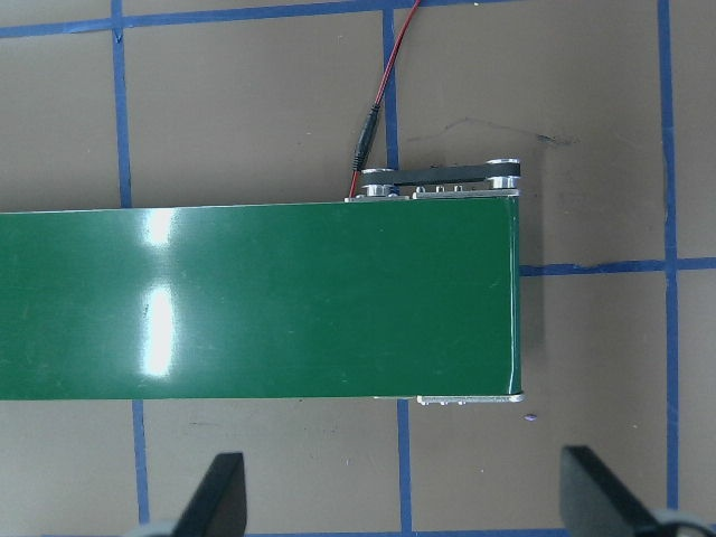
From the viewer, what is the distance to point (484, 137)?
45.3 cm

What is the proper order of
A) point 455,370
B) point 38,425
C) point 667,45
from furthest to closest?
point 38,425, point 667,45, point 455,370

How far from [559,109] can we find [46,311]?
0.457 meters

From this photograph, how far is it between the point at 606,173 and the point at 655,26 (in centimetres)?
13.2

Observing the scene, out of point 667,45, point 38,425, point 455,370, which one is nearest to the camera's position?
point 455,370

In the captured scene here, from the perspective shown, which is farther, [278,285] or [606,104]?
[606,104]

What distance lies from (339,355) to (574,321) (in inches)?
8.49

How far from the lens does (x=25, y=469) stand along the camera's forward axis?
486mm

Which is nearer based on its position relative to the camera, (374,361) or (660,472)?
(374,361)

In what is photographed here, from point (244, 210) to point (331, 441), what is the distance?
8.86 inches

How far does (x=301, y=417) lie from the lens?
0.473 metres

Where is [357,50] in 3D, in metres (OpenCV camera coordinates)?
(-0.005, -0.190, 0.453)

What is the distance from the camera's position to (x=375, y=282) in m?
0.394

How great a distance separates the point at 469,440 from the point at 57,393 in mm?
348

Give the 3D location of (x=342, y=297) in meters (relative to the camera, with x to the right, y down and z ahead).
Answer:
(-0.015, 0.022, 0.396)

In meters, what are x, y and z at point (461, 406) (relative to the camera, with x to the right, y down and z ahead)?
(0.089, 0.125, 0.467)

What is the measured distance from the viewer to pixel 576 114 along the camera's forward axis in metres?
0.449

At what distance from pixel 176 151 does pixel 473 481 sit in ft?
1.317

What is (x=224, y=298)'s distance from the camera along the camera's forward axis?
0.401 metres

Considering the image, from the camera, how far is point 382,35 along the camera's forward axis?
451 millimetres

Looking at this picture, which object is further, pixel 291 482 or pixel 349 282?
pixel 291 482

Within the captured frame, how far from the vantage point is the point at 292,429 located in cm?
47.4

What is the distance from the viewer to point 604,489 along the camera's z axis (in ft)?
0.393
